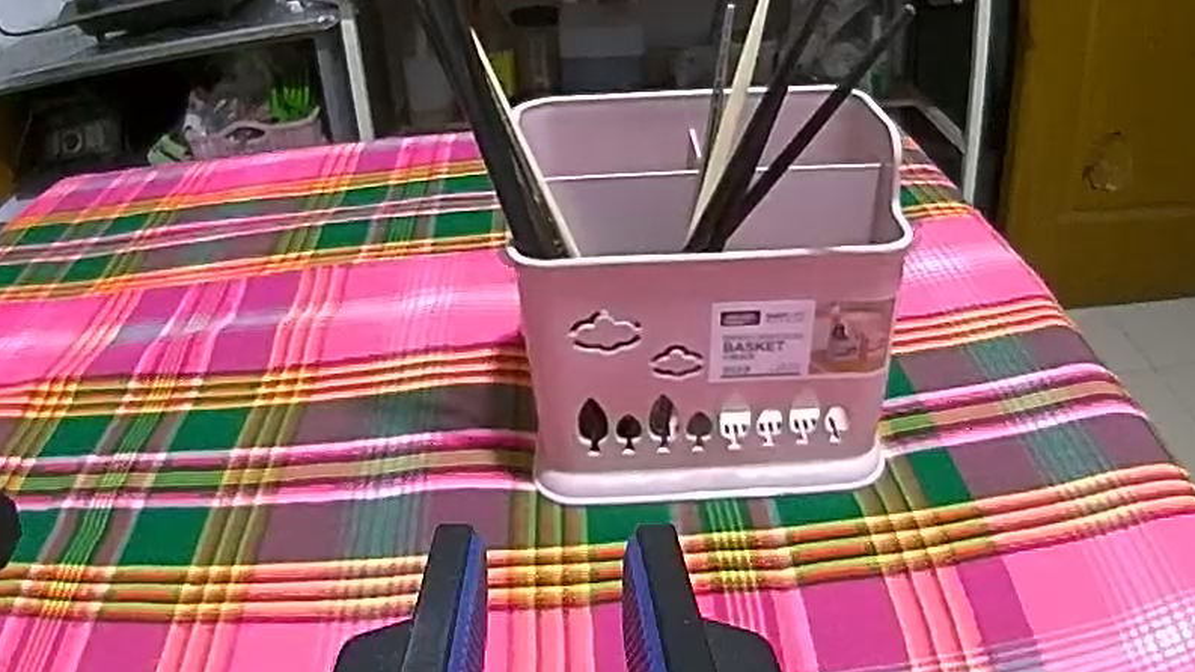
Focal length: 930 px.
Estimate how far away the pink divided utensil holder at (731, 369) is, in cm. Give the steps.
True size ≈ 13.9 cm
Edges: (521, 302), (898, 286)
Size in pixels = √((898 − 521)² + (302 − 286)²) = 377 px
Distance = focal length × true size / size in pixels = 930 × 13.9 / 377 = 34.3 cm
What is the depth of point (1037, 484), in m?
0.351
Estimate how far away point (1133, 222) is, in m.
1.599
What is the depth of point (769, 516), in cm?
36.0
